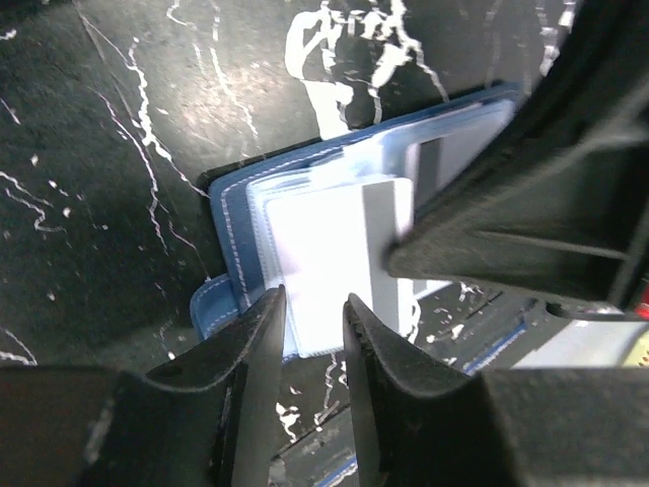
Which lies at a shorter distance from the camera: the spot at pixel (281, 328) or the spot at pixel (297, 245)? the spot at pixel (281, 328)
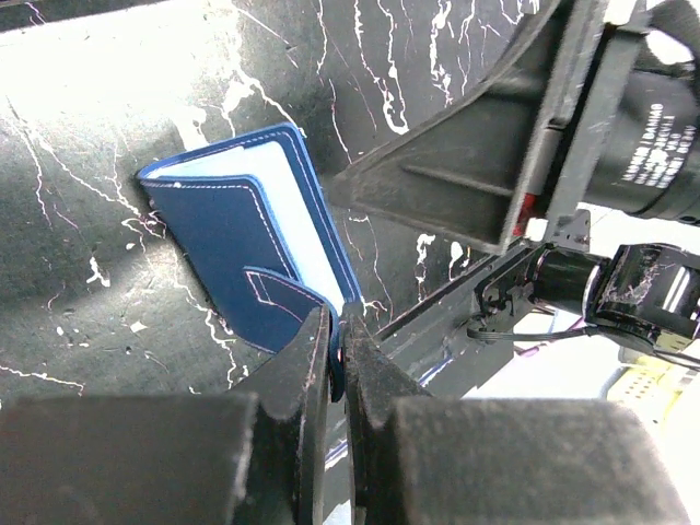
Which lies at a shorter distance from the camera: the spot at pixel (431, 222) or the spot at pixel (357, 360)? the spot at pixel (357, 360)
